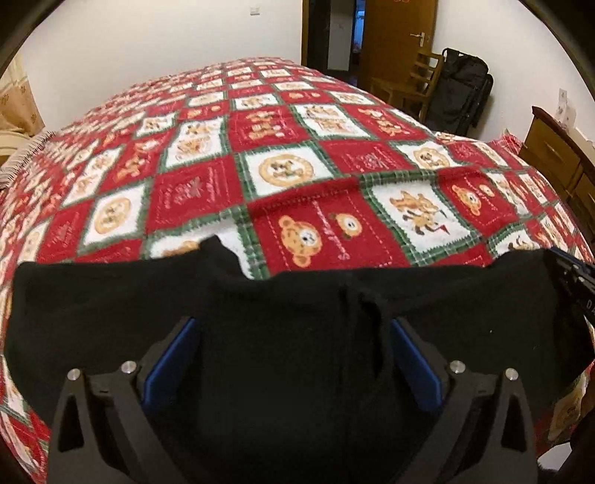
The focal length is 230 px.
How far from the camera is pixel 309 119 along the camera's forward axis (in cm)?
28.9

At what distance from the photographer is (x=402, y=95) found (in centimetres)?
125.9

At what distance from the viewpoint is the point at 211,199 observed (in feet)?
0.63

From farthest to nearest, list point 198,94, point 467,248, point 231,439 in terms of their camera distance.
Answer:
point 198,94, point 467,248, point 231,439

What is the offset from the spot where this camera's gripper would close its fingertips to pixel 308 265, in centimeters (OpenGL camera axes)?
(1.2, 2.7, -2.2)

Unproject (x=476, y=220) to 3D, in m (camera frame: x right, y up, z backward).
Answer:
(0.186, 0.033, -0.170)

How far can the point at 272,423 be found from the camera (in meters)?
0.08

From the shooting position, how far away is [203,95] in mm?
409

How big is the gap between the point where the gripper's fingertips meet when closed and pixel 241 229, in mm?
76

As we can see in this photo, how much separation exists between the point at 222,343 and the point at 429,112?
205.4 centimetres

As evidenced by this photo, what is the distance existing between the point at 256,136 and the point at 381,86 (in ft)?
5.75

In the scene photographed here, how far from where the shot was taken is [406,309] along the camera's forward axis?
4.36 inches

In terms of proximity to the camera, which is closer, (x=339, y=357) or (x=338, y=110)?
(x=339, y=357)

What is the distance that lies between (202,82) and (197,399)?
0.78 metres

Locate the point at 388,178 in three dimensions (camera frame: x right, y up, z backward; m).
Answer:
(0.091, 0.071, -0.191)

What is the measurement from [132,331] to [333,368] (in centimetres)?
11.6

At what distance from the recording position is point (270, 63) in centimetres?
61.2

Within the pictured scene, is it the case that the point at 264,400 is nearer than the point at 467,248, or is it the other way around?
the point at 264,400

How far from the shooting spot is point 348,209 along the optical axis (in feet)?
0.59

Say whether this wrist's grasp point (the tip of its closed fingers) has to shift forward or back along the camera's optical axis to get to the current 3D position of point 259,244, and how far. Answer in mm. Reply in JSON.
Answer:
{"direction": "forward", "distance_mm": 32}

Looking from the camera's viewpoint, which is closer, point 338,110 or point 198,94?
point 338,110

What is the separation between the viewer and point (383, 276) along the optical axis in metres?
0.13

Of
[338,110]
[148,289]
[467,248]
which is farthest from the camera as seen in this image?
[338,110]

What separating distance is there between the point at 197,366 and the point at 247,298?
4.4 centimetres

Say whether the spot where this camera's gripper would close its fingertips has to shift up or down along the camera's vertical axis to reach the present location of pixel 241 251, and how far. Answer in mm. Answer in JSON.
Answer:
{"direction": "up", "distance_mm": 37}

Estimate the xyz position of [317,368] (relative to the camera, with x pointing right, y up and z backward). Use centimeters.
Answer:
(1.2, -5.2, -9.3)

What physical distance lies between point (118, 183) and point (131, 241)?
0.417 feet
